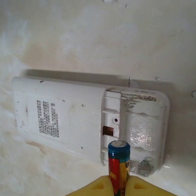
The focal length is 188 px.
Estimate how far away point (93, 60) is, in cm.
12.7
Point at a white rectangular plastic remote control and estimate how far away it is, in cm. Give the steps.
Position in the image: (59, 117)
Edge pixels: (84, 157), (92, 83)
Apparent size = sqrt((92 - 84)^2 + (157 - 83)^2) = 74 px
Actual size: about 5.0 cm
Distance from the camera = focal length * actual size / apparent size = 188 * 5.0 / 74 = 12.7 cm
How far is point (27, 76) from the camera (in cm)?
16.2
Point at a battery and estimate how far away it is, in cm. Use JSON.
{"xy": [118, 160], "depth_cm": 8.2}
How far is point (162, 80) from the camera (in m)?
0.11
